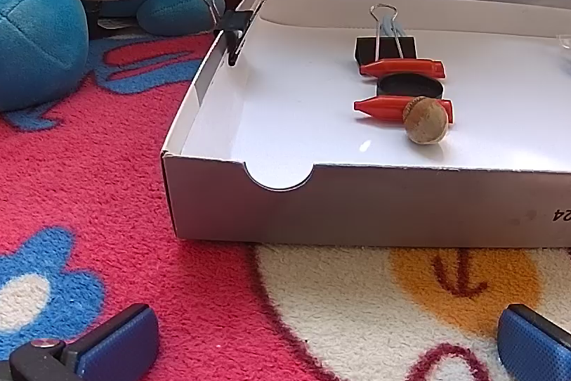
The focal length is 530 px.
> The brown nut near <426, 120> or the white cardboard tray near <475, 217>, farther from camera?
The brown nut.
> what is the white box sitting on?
a colorful patterned rug
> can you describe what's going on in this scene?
a shallow white cardboard box sits on a bright pink rug with blue, cream and orange designs. inside it is a little group of things, including a round brown nut, red pointed pieces, a round black object and a binder clip. there's something blue and plush-looking at the top left, and two blue and black gripper fingers show at the bottom.
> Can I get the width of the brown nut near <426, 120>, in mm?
19 mm.
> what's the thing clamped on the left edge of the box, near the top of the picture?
it's a black binder clip.
